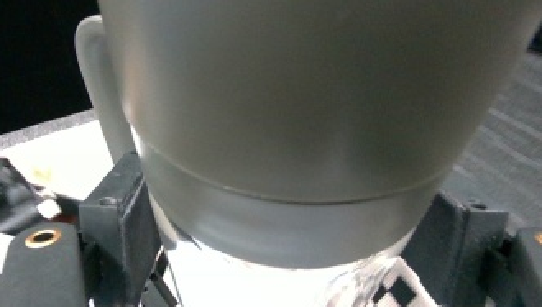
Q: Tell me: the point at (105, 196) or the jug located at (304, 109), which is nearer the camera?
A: jug located at (304, 109)
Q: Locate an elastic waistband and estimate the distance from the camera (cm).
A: not in view
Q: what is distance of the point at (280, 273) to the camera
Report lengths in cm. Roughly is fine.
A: 7
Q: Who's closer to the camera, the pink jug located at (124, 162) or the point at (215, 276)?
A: not in this picture
